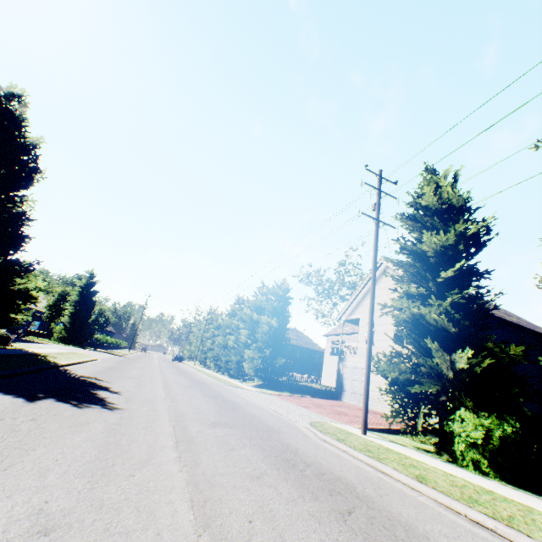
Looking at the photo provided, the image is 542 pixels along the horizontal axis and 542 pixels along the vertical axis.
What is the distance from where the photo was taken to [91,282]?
36.5 metres

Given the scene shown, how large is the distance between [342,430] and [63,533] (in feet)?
30.4

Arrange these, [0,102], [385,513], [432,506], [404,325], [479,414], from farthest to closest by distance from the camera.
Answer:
1. [0,102]
2. [404,325]
3. [479,414]
4. [432,506]
5. [385,513]

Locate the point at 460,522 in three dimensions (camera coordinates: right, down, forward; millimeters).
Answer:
(2799, 3726, 4008)

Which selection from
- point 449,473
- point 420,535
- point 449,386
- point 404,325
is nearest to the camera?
point 420,535

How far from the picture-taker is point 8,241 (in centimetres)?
1496

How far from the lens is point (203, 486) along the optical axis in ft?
11.3

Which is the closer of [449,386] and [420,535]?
[420,535]

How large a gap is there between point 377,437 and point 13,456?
10174 mm

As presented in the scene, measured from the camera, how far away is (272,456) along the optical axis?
5320mm

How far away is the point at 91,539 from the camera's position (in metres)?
2.16

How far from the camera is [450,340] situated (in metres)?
9.77

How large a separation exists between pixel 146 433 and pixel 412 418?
8718 millimetres

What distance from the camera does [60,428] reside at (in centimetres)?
447

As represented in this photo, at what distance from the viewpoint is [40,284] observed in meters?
16.8

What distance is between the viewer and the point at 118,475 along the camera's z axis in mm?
3279

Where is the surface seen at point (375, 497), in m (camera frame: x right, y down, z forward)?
(1.66, 3.59, 4.30)

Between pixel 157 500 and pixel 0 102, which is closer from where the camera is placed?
pixel 157 500

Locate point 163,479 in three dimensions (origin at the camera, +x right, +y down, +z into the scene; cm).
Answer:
(-135, 263, 341)

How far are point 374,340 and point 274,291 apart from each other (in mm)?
10705

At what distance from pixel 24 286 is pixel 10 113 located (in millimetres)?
10231

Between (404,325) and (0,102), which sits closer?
(404,325)

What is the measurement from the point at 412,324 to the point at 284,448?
7.23 m
